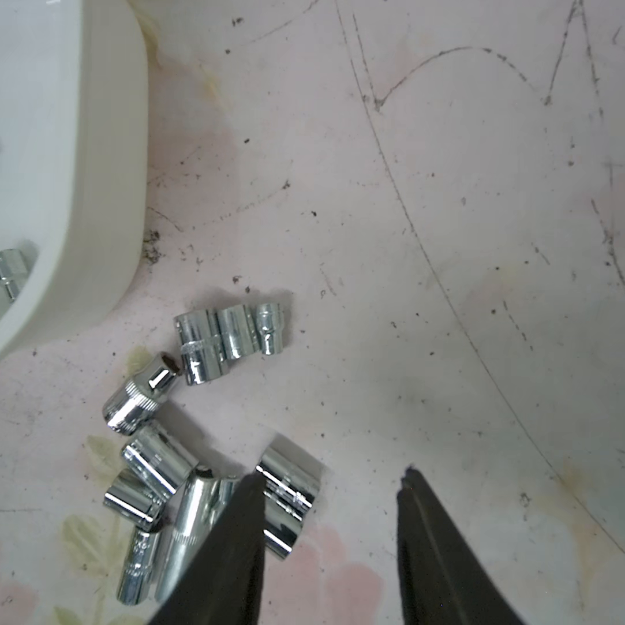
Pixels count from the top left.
Input: Tell me if the shiny chrome socket at pixel (134, 403) would slide into a 0.03 meters opening without touching the sides.
Output: yes
Input: Where along the depth axis is the shiny chrome socket at pixel (134, 403), counting from the camera?
Output: about 0.15 meters
